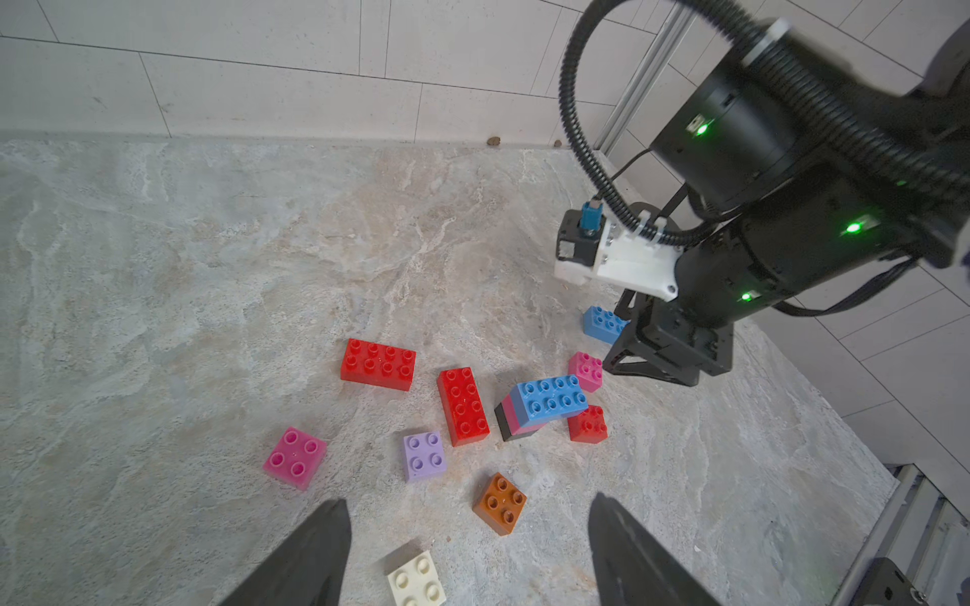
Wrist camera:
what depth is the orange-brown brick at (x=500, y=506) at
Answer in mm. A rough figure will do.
270 mm
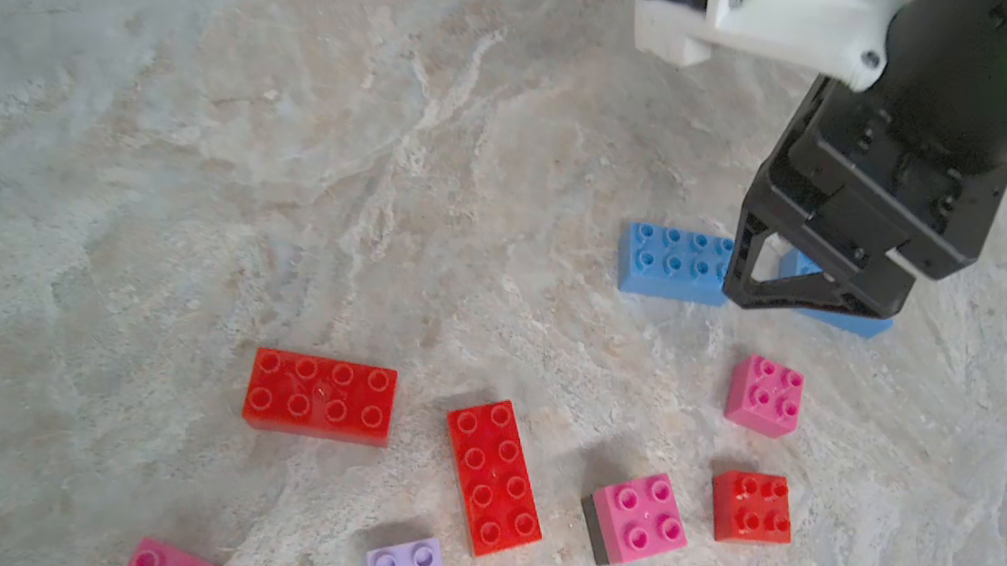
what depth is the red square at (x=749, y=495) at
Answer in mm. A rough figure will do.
299 mm
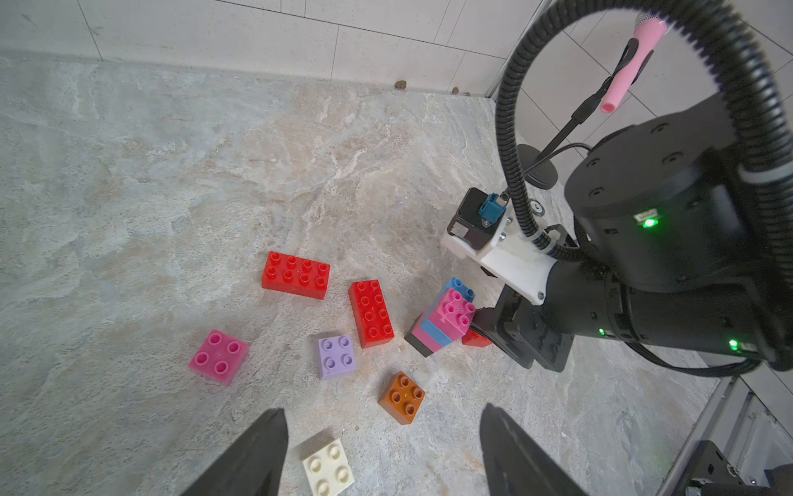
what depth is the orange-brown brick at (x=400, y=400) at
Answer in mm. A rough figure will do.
249 mm
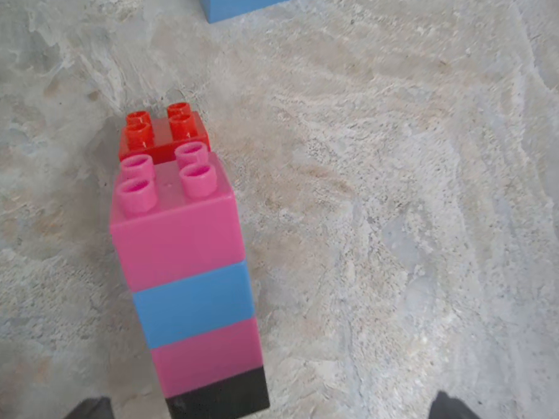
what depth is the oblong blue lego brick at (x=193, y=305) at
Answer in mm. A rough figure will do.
112 mm
